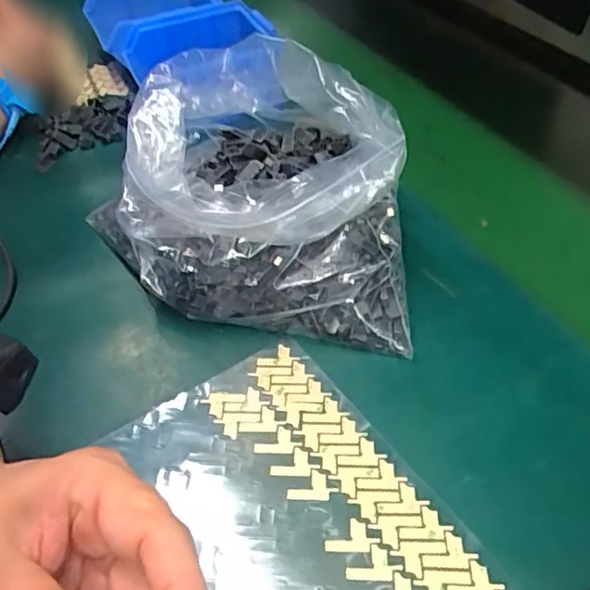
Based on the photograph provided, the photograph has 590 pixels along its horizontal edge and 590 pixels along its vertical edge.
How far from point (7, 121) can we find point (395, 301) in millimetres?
390

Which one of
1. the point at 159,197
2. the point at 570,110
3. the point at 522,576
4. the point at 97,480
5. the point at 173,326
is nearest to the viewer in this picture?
the point at 97,480

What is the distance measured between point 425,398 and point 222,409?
122mm

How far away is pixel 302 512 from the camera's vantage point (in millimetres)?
306

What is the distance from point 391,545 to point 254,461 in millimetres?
85

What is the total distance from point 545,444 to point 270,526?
6.20 inches

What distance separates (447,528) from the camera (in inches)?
11.63

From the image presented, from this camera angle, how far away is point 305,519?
303 mm

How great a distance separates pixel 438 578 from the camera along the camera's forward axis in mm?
280

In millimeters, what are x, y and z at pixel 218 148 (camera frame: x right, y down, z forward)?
(-55, -106, 427)

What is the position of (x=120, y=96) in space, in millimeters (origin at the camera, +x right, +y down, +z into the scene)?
(-179, -203, 605)

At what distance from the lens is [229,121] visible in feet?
1.481

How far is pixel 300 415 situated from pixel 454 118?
1.215ft

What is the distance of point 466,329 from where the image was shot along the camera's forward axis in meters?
0.382

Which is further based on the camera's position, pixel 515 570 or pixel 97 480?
pixel 515 570

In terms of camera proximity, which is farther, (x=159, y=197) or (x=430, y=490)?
(x=159, y=197)

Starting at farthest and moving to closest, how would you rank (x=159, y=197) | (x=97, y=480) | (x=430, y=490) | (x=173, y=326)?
1. (x=173, y=326)
2. (x=159, y=197)
3. (x=430, y=490)
4. (x=97, y=480)

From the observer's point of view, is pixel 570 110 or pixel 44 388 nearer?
pixel 44 388

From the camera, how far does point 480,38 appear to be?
2.441 feet

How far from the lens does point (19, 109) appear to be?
1.758ft

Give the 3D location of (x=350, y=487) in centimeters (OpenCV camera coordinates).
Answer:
(3.0, 10.3, 31.6)

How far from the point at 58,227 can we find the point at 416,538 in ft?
1.150

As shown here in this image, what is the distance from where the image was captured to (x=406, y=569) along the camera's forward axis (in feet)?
0.932
